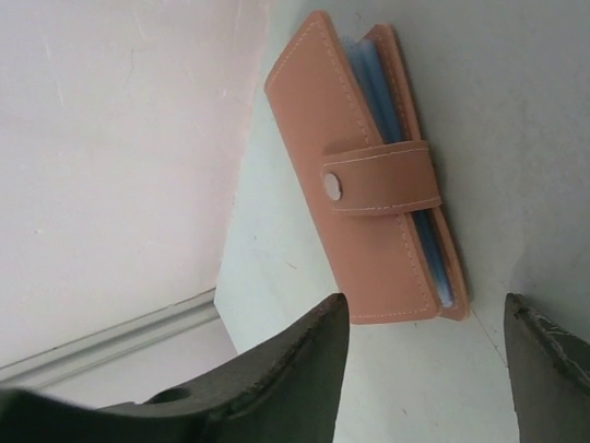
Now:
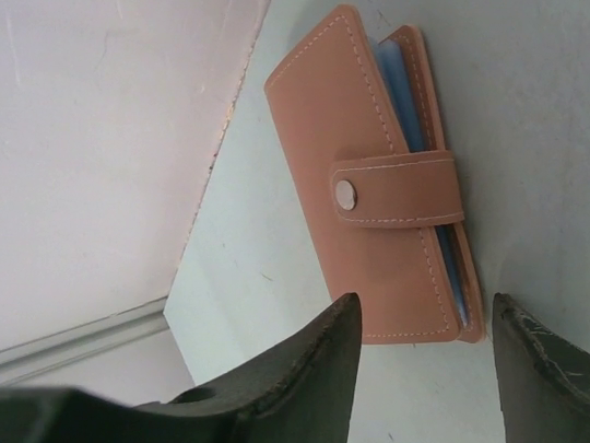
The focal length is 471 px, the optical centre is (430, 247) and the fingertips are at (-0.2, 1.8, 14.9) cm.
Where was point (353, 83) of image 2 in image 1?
[331, 83]
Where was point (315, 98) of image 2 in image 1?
[303, 99]
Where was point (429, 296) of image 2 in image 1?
[411, 278]
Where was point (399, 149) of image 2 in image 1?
[374, 142]
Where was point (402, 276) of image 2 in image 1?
[387, 260]
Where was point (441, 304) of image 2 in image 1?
[420, 285]
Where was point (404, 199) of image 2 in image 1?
[381, 188]
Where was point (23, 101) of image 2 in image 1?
[68, 116]
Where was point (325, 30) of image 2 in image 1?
[303, 35]
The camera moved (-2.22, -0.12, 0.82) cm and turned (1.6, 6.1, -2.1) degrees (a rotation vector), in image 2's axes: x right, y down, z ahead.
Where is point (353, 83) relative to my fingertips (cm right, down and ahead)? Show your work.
In image 1: (331, 83)
Lens distortion: small
Without the rotation = (331, 83) rotated by (-1.6, -6.1, 2.1) degrees = (285, 89)
Disparity in x = 285 - 353 = -68 px
Pixels from centre = 285 - 430 = -145 px
Depth = (focal length × move right - pixels from centre × move ahead) / disparity = (471 × (-2.22) - (-145) × 0.82) / (-68) = (-1045.62 - (-118.9)) / (-68) = -926.72 / (-68) = 13.6 cm
Right of the camera = (x - centre x) × depth / focal length = (353 - 430) × 13.6 / 471 = -2.2 cm
Down from the camera = (y - centre y) × depth / focal length = (83 - 247) × 13.6 / 471 = -4.7 cm
From the fingertips = (right, down, depth) - fingertips = (-2.2, -4.7, 13.6) - (-0.2, 1.8, 14.9) = (-2.0, -6.5, -1.3) cm
Between the fingers? no
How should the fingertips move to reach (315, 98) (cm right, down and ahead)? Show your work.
In image 1: (303, 99)
Lens distortion: small
Without the rotation = (303, 99) rotated by (-1.6, -6.1, 2.1) degrees = (254, 103)
Disparity in x = 254 - 315 = -61 px
Pixels from centre = 254 - 430 = -176 px
Depth = (focal length × move right - pixels from centre × move ahead) / disparity = (471 × (-2.22) - (-176) × 0.82) / (-61) = (-1045.62 - (-144.32)) / (-61) = -901.3 / (-61) = 14.8 cm
Right of the camera = (x - centre x) × depth / focal length = (315 - 430) × 14.8 / 471 = -3.6 cm
Down from the camera = (y - centre y) × depth / focal length = (98 - 247) × 14.8 / 471 = -4.7 cm
From the fingertips = (right, down, depth) - fingertips = (-3.6, -4.7, 14.8) - (-0.2, 1.8, 14.9) = (-3.4, -6.5, -0.1) cm
Between the fingers? no
